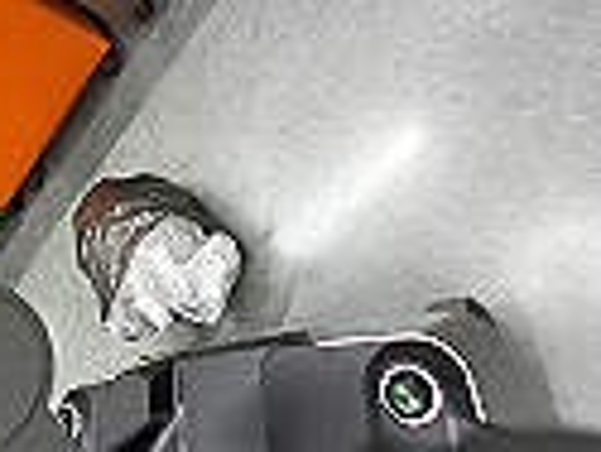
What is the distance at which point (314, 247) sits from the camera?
79.8 centimetres

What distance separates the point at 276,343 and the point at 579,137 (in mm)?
499

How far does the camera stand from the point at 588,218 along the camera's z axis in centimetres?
61.4

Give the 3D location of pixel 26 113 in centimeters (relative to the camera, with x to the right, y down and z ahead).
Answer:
(-69.2, -28.7, 103.5)

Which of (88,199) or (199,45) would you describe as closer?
(88,199)

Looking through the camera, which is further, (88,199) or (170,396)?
(88,199)

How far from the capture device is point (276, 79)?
888mm

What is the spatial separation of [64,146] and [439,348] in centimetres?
123.5

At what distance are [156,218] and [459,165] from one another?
1.651ft

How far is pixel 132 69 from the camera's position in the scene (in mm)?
1133

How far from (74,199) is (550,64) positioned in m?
1.144

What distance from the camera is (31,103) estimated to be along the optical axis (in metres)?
1.026

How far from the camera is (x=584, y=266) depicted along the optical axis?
60.9 cm

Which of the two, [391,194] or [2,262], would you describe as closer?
[391,194]

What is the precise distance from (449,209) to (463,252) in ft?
0.231

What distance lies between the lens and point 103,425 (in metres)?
0.621

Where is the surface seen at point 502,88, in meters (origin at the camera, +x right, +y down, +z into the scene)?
(0.302, -0.208, 0.688)

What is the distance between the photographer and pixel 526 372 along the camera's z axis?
61.9cm

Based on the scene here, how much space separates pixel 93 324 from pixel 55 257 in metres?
0.269

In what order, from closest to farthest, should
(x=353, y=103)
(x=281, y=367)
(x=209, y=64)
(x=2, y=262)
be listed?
1. (x=281, y=367)
2. (x=353, y=103)
3. (x=209, y=64)
4. (x=2, y=262)

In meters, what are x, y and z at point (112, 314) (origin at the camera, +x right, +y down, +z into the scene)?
(-0.349, 0.166, 0.778)

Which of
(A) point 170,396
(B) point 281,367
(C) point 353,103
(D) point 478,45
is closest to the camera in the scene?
(B) point 281,367

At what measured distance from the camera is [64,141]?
125.3 centimetres
